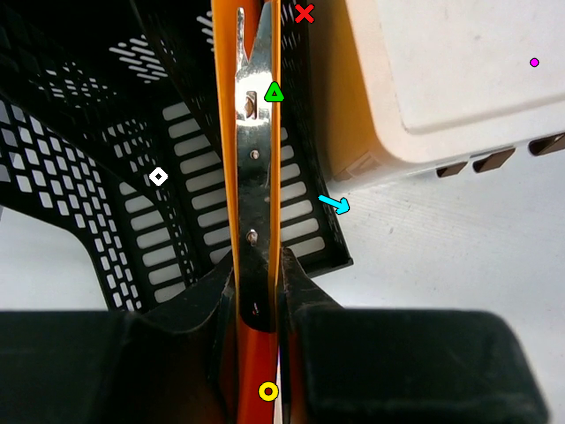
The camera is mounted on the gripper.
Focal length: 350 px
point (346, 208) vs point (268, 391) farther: Point (346, 208).
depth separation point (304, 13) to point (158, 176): 6.6 inches.
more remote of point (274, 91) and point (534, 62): Point (534, 62).
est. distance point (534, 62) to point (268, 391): 8.3 inches.
